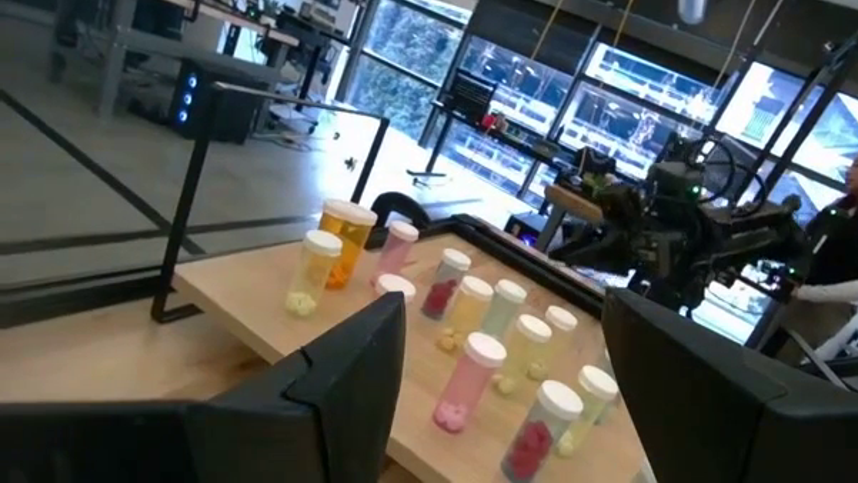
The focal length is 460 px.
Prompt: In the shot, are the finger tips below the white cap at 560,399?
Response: Nope.

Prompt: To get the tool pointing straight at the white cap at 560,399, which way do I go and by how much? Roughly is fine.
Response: 5 centimeters right, 13 centimeters down.

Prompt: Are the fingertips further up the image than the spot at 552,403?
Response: Yep.

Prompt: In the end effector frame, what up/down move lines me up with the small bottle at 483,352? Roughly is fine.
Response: 11 centimeters down.

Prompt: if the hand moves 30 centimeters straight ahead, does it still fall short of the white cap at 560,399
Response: Nope.

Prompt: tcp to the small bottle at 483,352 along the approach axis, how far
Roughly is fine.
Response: 14 centimeters.

